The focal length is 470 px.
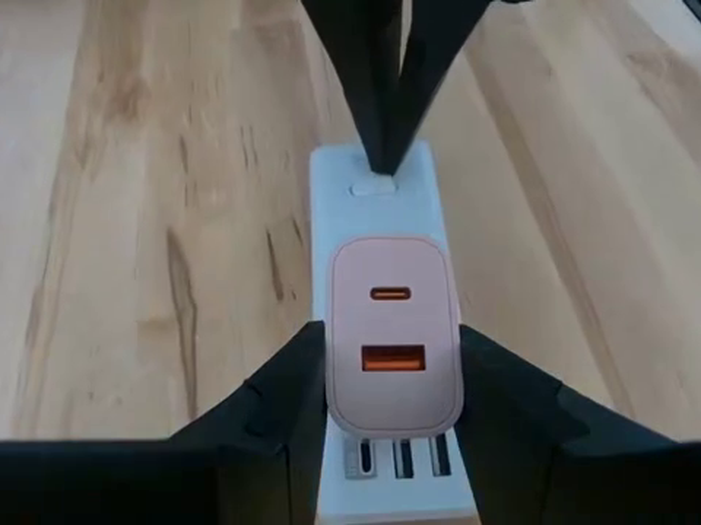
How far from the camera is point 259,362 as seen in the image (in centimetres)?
19.3

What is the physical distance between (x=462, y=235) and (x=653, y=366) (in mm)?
92

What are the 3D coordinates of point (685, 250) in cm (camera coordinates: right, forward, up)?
(14.9, 20.8, 0.6)

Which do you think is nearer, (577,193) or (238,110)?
(577,193)

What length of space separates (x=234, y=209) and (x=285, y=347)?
15.5 cm

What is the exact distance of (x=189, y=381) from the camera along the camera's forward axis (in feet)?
0.623

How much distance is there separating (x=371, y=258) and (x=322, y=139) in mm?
169

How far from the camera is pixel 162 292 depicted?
0.693ft

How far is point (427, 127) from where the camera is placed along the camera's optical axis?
254 mm

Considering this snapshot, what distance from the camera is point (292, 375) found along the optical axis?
78 millimetres

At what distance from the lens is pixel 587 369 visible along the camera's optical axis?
0.604 feet

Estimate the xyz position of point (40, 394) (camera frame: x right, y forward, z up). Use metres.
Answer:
(-0.126, 0.189, -0.054)

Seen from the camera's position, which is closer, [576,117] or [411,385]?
[411,385]

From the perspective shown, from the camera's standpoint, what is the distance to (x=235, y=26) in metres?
0.307

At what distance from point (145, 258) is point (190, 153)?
0.217 feet

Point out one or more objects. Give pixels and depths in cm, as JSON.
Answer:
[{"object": "pink USB charger", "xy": [387, 334], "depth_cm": 9.3}]

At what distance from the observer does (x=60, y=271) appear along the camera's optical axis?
0.717 ft

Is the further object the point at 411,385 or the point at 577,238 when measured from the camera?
the point at 577,238
